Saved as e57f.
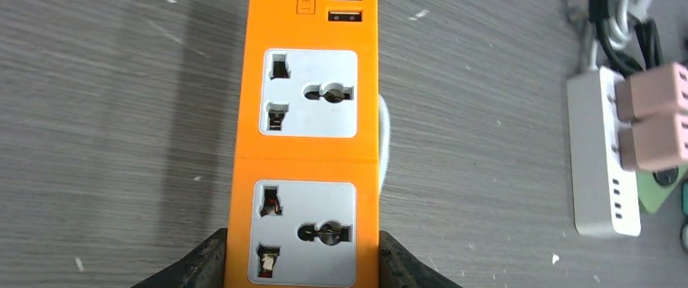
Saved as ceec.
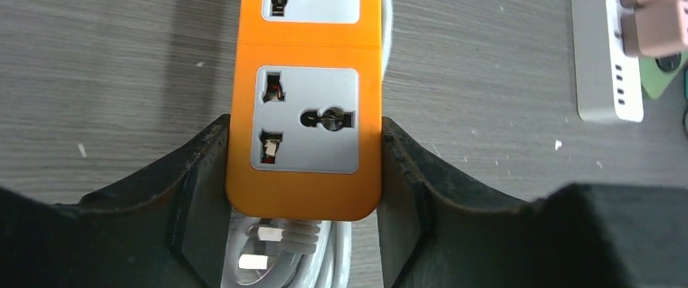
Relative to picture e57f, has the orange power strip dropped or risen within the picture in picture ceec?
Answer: Risen
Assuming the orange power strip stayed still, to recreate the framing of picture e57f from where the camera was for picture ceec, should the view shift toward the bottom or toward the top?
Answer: Toward the top
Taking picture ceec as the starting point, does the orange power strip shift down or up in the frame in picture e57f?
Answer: Down
